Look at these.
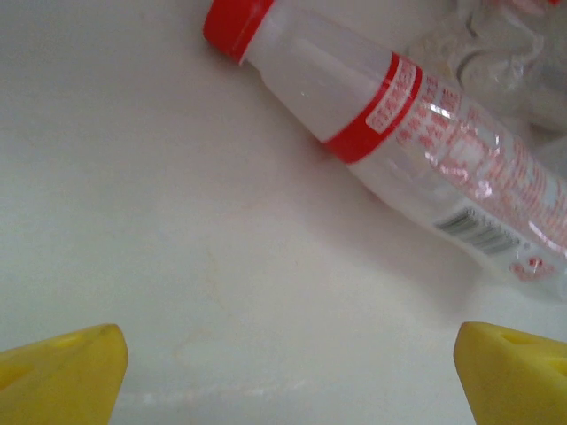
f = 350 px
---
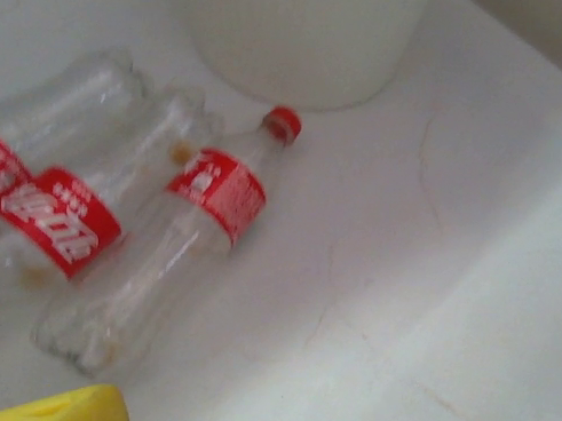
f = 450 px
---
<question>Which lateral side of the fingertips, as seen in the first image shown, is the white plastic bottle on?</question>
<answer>Right</answer>
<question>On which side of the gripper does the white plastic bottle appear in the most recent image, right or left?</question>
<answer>Left</answer>
